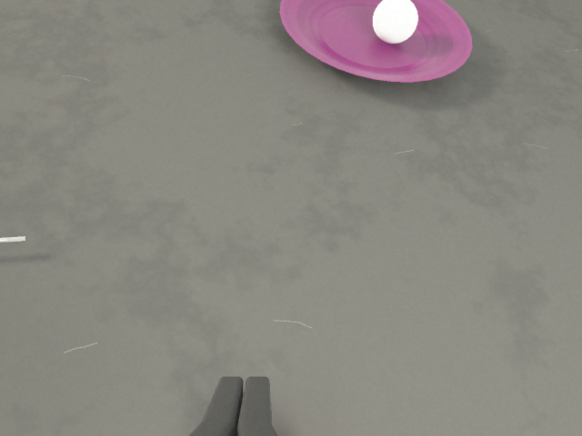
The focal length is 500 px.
Relative to where the gripper currently aims, the ball lies 4.4 inches to the right and 7.6 inches up.
Among point [159, 172] and the plate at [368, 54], the end effector's fingertips are closer to point [159, 172].
Right now, point [494, 172] is 12.5 inches from the gripper tips.
From the fingertips, the distance to point [108, 311] comes to 6.2 inches.
